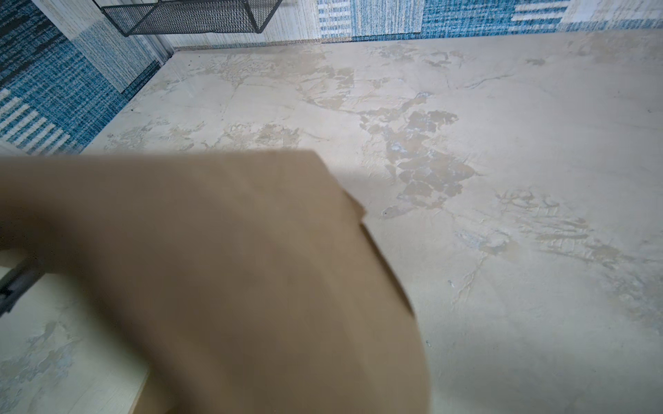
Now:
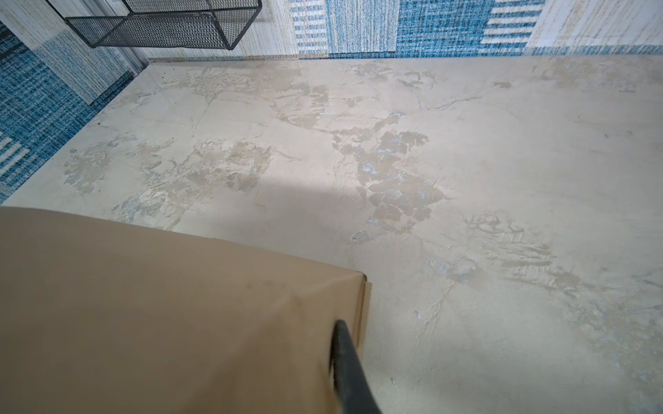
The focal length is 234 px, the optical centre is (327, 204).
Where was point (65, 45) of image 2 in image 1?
[98, 35]
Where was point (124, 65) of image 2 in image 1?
[151, 54]
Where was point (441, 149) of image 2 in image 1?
[471, 128]
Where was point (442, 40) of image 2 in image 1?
[470, 19]
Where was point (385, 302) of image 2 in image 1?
[418, 271]
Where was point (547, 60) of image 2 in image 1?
[584, 35]
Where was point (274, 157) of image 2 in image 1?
[303, 138]
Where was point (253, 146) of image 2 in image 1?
[282, 128]
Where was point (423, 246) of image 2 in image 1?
[455, 220]
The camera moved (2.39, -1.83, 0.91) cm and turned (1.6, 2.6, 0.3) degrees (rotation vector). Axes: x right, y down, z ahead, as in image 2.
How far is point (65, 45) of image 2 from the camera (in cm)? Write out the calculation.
Match in image 1: (98, 35)
Lens distortion: small, but non-square pixels can throw off triangulation
Depth: about 48.3 cm
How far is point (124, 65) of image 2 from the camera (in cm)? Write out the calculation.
Match in image 1: (151, 54)
Lens distortion: small, but non-square pixels can throw off triangulation
Depth: about 59.0 cm
